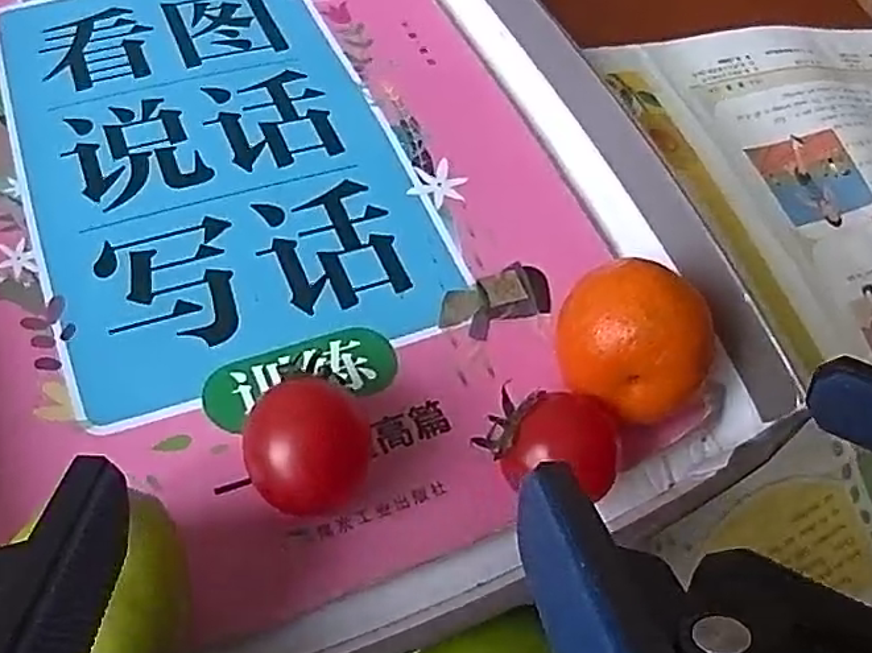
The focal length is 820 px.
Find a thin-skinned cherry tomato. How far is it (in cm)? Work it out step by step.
Location: (305, 446)
Edge pixels: (259, 401), (354, 495)
Apparent size = √((354 − 259)² + (495 − 401)²) = 134 px
Real size ≈ 2.9 cm
Depth = focal length × real size / apparent size = 820 × 2.9 / 134 = 17.7 cm
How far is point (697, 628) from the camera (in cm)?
7.5
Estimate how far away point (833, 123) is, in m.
0.316
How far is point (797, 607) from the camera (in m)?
0.078
